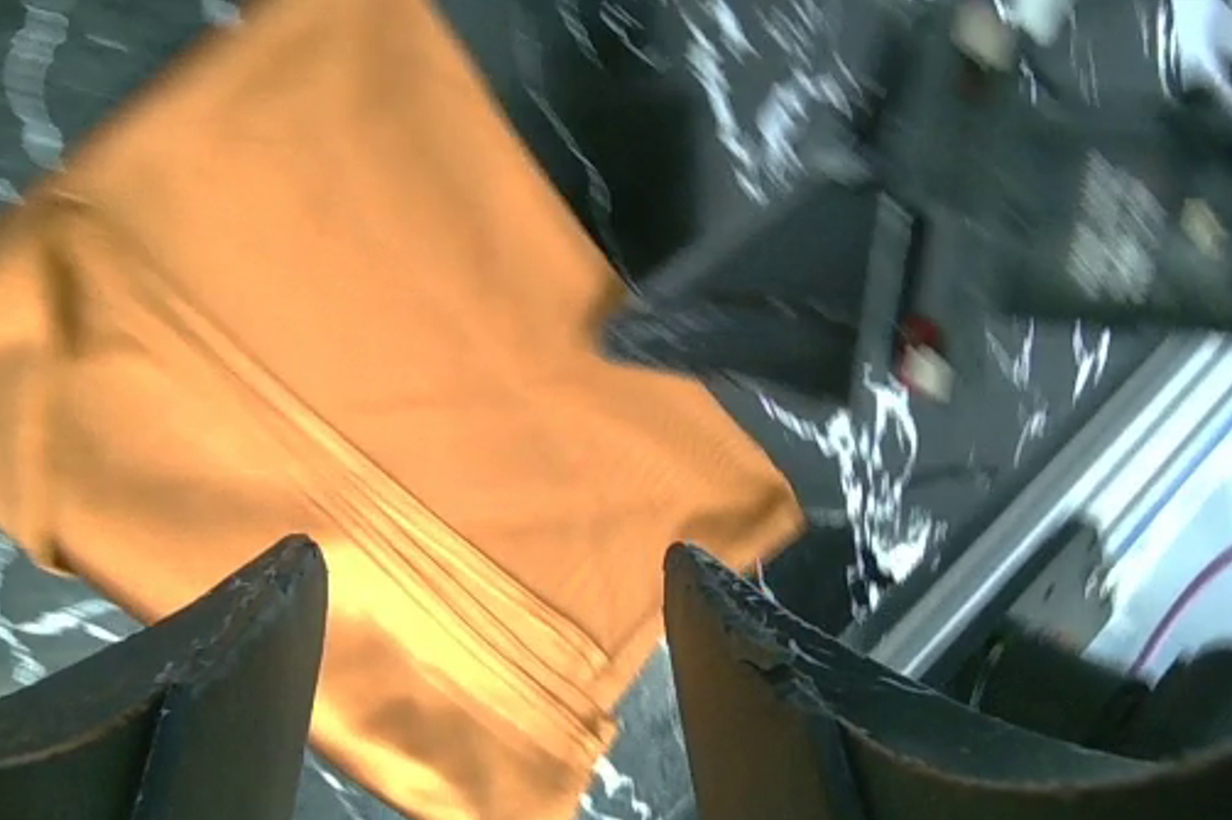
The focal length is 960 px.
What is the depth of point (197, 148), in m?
0.241
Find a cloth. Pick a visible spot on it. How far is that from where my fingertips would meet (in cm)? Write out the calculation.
Where the fingertips would meet: at (500, 564), depth ≈ 14.9 cm
Cloth: at (300, 302), depth ≈ 26.2 cm
Ahead = object depth − fingertip depth = 26.2 − 14.9 = 11.3 cm
Right of the fingertips ≈ -5.6 cm
Down from the fingertips ≈ -5.7 cm
Total distance = √(ahead² + right² + down²) = √(11.3² + (-5.6)² + (-5.7)²) = 13.8 cm
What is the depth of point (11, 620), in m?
0.242
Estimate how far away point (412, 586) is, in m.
0.291
